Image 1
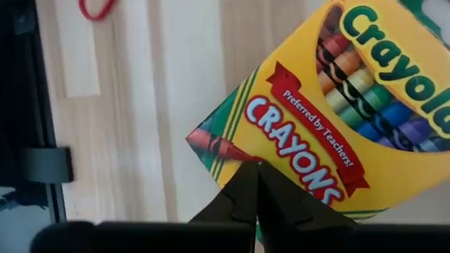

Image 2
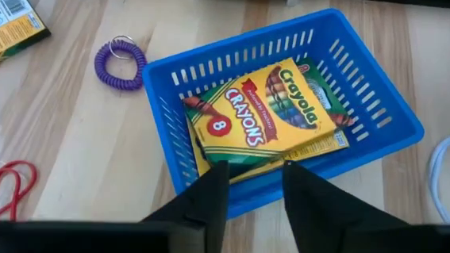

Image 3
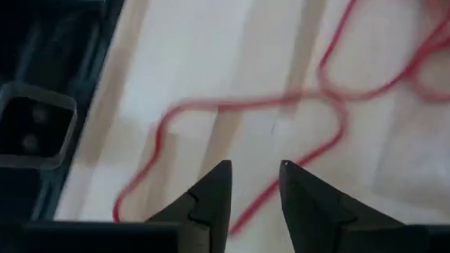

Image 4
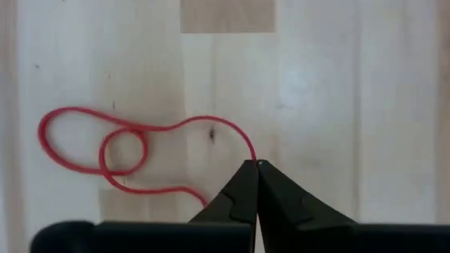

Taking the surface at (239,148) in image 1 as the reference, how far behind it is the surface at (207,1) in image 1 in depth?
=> 23 millimeters
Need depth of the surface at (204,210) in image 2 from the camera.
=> 63 millimeters
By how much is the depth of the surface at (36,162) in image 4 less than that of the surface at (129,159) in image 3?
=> 46 millimeters
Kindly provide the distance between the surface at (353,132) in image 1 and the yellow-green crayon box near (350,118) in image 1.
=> 5 millimeters
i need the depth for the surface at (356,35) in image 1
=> 86 millimeters
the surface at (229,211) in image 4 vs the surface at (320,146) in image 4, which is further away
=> the surface at (320,146) in image 4
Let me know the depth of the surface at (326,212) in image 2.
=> 64 millimeters
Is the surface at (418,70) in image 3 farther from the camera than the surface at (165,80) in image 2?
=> no
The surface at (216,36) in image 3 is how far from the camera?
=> 161 millimeters
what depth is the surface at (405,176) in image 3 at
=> 116 millimeters
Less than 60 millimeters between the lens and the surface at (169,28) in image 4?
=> no
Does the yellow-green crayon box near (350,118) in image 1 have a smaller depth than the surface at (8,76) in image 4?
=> yes
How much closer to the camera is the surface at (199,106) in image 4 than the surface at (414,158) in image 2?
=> 75 millimeters
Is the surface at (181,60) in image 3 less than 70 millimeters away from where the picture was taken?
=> no
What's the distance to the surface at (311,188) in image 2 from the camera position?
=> 76 millimeters
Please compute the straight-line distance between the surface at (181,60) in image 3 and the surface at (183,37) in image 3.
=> 16 millimeters
